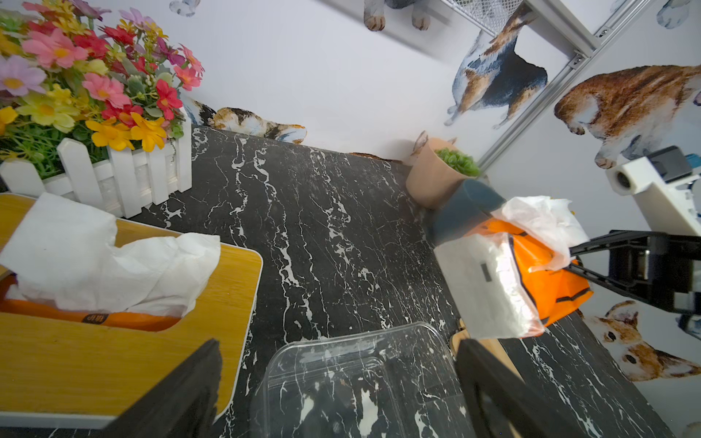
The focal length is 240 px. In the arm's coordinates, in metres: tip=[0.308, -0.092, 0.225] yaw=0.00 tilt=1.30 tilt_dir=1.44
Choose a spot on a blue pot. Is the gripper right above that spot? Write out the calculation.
Blue pot: at (466, 212)
Where the gripper would land: (250, 431)
Error right in the image ≈ 0.310 m
Error up in the image ≈ 0.306 m
Image right, in the arm's axes = (cos(yaw), sin(yaw)) = (cos(0.00), sin(0.00)) = (1.000, 0.000)
Image up, in the arm's axes = (-sin(yaw), cos(yaw)) = (0.000, 1.000)
Move = error right * image right + error up * image up = 0.310 * (1.000, 0.000) + 0.306 * (0.000, 1.000) = (0.310, 0.306) m
New position = tip + move = (0.308, -0.092) + (0.310, 0.306) = (0.618, 0.214) m
Distance to move = sqrt(0.310^2 + 0.306^2) = 0.436 m
Lined up (within 0.02 m)? 0.436 >= 0.02, so no
